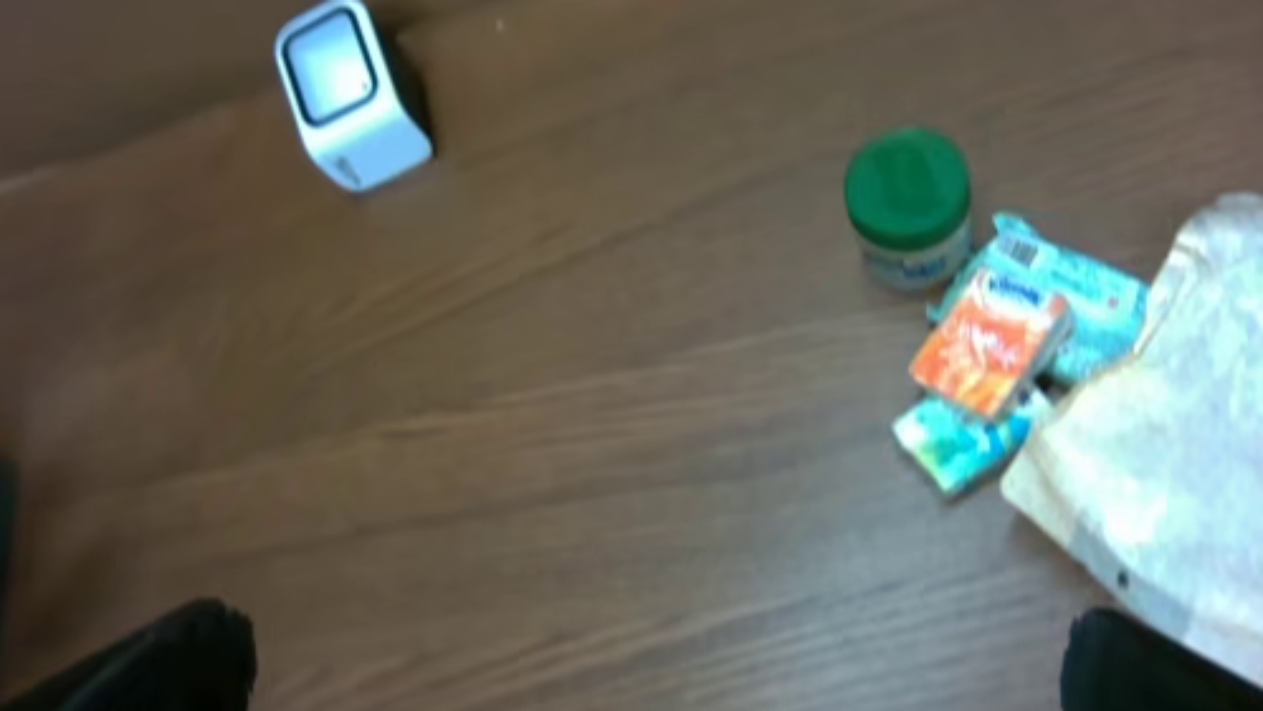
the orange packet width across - 53 millimeters
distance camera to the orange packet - 424 millimeters
